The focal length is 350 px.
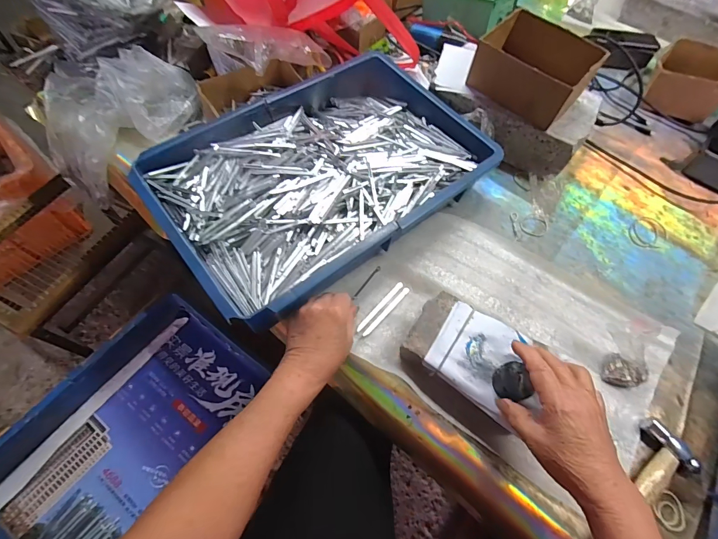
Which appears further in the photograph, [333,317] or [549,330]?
[549,330]

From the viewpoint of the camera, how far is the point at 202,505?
0.891 feet

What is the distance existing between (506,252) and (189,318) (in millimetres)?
584

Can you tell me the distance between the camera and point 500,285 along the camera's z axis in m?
0.472

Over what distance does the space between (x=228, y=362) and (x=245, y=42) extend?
526 millimetres

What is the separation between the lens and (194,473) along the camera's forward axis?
28.3cm

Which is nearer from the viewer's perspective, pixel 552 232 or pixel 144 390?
pixel 552 232

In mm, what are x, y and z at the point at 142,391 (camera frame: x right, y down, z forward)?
(-379, 214, 620)

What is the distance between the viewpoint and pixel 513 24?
20.77 inches

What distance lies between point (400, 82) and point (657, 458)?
589 millimetres

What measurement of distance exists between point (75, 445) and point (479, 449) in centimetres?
62.9

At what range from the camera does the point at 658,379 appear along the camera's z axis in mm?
428

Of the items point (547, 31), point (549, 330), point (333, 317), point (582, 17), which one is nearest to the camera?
point (333, 317)

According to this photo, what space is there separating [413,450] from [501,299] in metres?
0.217

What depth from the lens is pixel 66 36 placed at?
0.558 m

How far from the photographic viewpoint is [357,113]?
0.560 metres

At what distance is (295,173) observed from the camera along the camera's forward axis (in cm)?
47.7

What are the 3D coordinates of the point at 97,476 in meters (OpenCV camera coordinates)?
(-0.412, 0.327, 0.560)

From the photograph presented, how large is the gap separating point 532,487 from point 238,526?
29.3cm

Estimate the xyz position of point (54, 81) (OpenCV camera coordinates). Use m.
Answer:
(-0.483, -0.297, 0.561)

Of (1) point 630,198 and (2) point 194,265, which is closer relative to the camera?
(2) point 194,265

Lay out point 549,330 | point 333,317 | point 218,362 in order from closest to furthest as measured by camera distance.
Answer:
point 333,317, point 549,330, point 218,362

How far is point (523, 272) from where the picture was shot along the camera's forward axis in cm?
48.3
